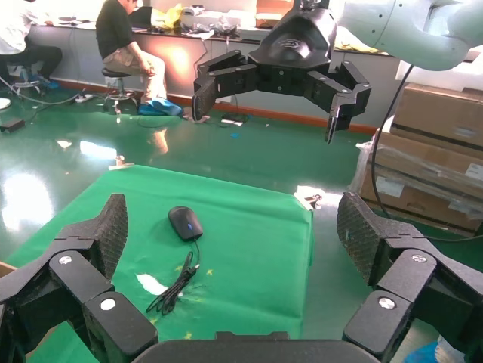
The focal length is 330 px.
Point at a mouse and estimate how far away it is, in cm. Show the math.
Pixel: (185, 223)
Edges: (173, 229), (197, 217)
Apparent size = sqrt((197 - 173)^2 + (229 - 217)^2) = 27 px
Real size: about 6.1 cm
Depth = focal length * real size / apparent size = 330 * 6.1 / 27 = 74.6 cm
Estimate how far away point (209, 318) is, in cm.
58.0
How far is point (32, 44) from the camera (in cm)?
401.0
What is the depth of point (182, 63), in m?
3.695
